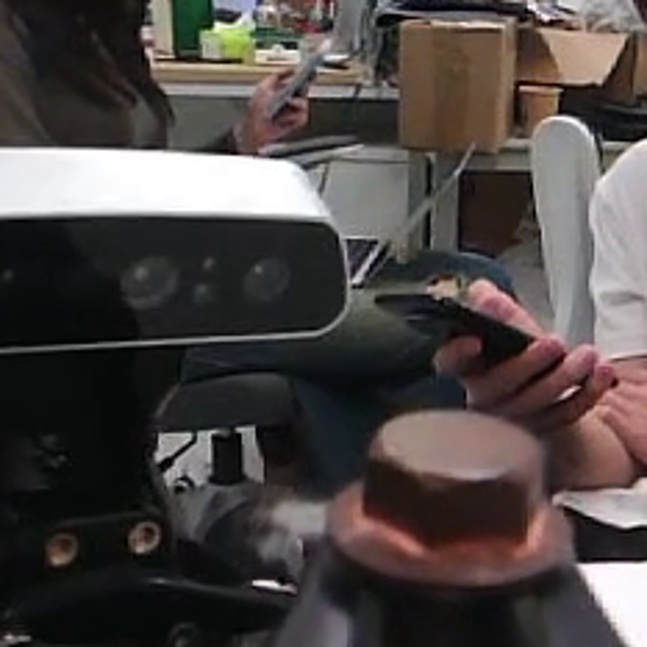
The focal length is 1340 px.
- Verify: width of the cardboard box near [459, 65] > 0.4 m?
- No
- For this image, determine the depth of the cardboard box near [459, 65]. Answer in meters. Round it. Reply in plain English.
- Along the camera's viewing axis, the cardboard box near [459, 65] is 2.02 m out.
